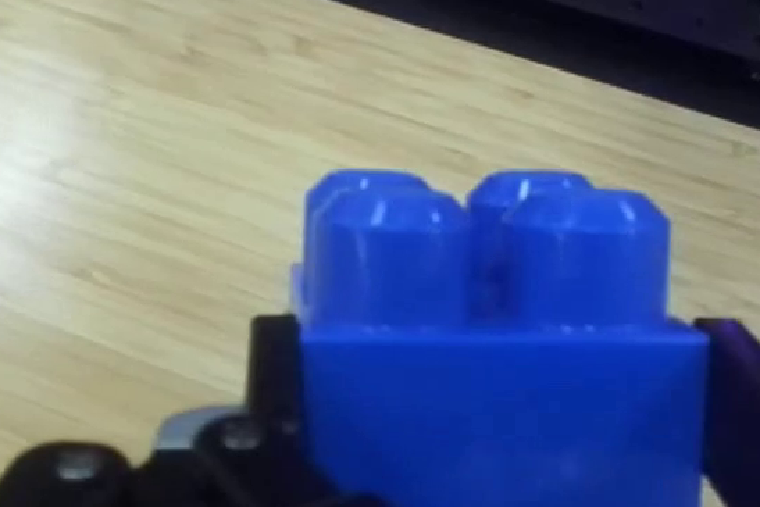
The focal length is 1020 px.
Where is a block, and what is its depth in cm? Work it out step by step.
Location: (503, 366)
Opposite edges: (303, 369), (706, 369)
Size in pixels = 706 − 303 = 403 px
True size ≈ 6.1 cm
Distance = focal length × true size / size in pixels = 1020 × 6.1 / 403 = 15.4 cm
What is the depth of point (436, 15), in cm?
41.9
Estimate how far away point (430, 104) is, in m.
0.32
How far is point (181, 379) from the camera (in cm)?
25.6
